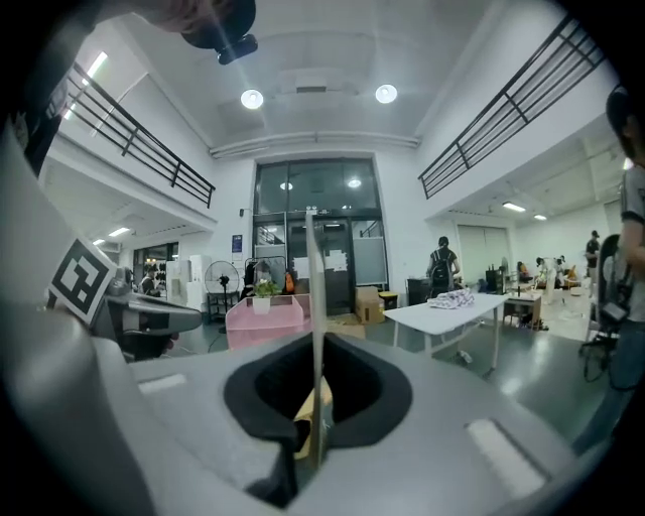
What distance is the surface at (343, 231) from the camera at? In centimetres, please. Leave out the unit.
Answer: 389
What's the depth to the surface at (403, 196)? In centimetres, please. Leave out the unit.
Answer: 370
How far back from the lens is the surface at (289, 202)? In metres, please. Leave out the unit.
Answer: 4.01
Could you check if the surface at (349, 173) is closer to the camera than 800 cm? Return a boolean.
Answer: True
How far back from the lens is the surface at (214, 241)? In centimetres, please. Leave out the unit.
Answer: 352
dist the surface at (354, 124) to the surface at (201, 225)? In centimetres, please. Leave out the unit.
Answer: 486
